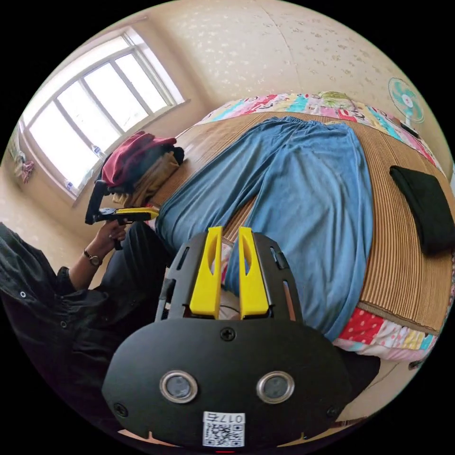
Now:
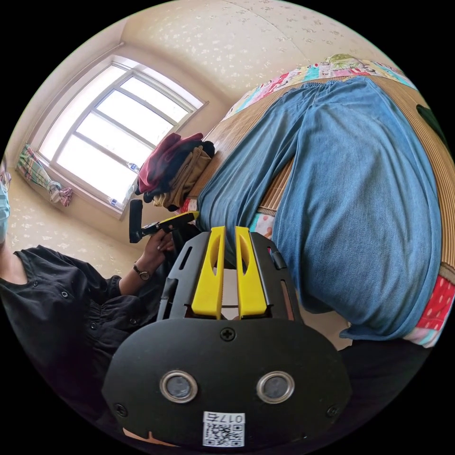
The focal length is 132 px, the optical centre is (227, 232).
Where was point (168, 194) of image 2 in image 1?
[130, 195]
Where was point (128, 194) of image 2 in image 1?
[85, 179]
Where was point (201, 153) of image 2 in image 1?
[171, 159]
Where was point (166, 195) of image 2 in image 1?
[128, 195]
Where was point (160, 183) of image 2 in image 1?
[125, 183]
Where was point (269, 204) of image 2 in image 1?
[229, 235]
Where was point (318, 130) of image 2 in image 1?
[283, 175]
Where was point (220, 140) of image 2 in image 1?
[191, 147]
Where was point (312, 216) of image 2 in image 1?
hidden
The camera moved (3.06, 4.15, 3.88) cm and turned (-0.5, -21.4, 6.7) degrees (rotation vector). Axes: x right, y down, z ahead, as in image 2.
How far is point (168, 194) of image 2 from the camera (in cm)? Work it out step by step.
Same point in image 1: (130, 195)
Lens distortion: too large to triangulate
Depth by eye ~ 49.3 cm
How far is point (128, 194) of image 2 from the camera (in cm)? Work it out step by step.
Same point in image 1: (85, 179)
Lens distortion: too large to triangulate
Depth by eye ~ 126.6 cm
